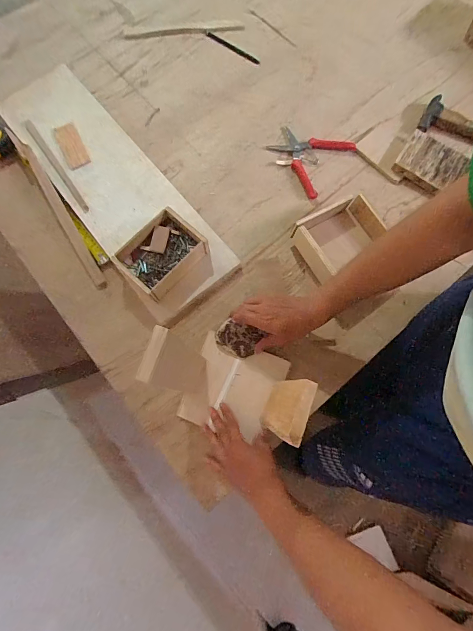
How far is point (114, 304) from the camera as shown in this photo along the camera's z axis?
2.042 ft

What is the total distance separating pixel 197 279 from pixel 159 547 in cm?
78.5

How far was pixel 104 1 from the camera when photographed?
84.0 centimetres

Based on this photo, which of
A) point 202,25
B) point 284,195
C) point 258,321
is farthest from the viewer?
point 202,25

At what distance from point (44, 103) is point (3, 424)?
2.642ft

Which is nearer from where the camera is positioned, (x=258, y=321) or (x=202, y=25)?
(x=258, y=321)

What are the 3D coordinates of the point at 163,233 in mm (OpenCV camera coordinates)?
(-136, -154, 612)

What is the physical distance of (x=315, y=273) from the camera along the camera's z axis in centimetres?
62.3

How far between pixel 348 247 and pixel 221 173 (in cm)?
31.2

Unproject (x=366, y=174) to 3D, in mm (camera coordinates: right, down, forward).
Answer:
(273, -297, 688)

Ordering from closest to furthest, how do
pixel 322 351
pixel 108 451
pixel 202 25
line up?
pixel 322 351
pixel 202 25
pixel 108 451

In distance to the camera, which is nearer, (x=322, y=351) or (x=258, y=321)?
(x=258, y=321)

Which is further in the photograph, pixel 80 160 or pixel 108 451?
pixel 108 451

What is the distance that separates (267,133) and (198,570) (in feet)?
3.776

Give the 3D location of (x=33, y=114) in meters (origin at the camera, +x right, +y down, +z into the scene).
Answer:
(-0.451, -0.447, 0.726)

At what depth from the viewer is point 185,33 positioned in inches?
31.36

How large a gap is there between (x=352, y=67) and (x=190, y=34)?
1.309ft

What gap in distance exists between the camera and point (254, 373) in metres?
0.579

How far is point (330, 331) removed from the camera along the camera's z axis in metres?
0.600

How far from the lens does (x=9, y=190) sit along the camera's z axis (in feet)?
2.220

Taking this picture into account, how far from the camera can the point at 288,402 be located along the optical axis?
393 mm

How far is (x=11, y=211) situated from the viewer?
67.0 cm

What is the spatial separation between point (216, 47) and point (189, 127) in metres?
0.229
